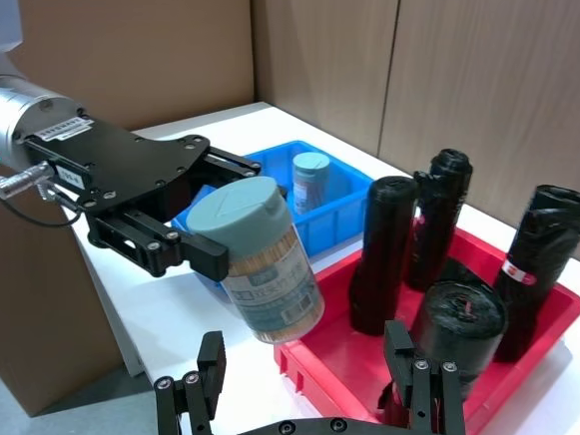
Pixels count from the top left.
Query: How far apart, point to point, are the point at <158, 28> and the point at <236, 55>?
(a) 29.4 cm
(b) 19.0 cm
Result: (b) 19.0 cm
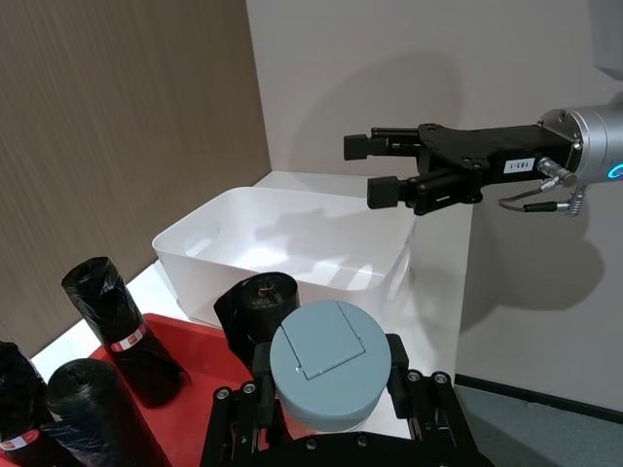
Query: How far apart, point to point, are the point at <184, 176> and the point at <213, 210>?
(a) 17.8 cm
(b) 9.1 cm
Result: (a) 17.8 cm
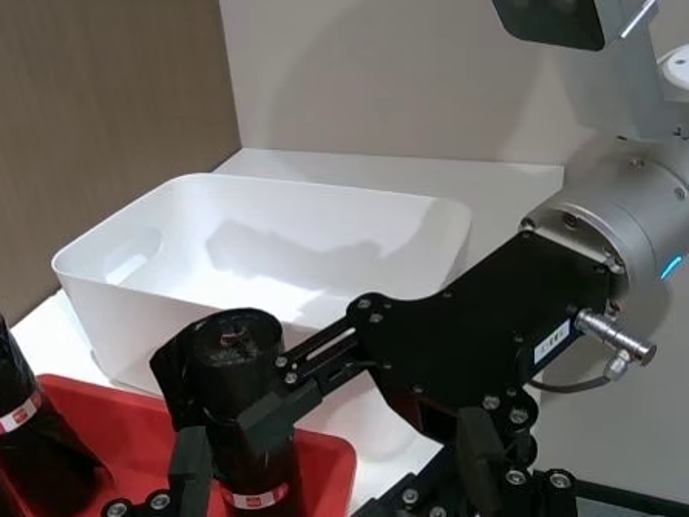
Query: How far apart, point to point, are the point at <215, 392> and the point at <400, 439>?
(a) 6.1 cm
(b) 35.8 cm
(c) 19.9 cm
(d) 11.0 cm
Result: (c) 19.9 cm
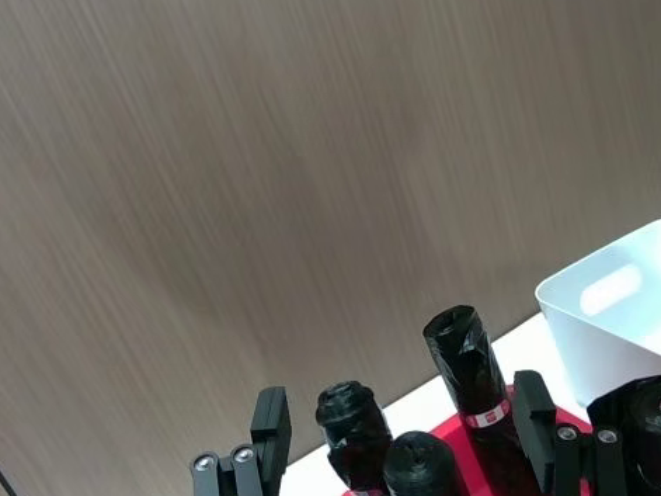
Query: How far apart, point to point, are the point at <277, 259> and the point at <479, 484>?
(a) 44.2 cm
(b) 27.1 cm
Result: (b) 27.1 cm
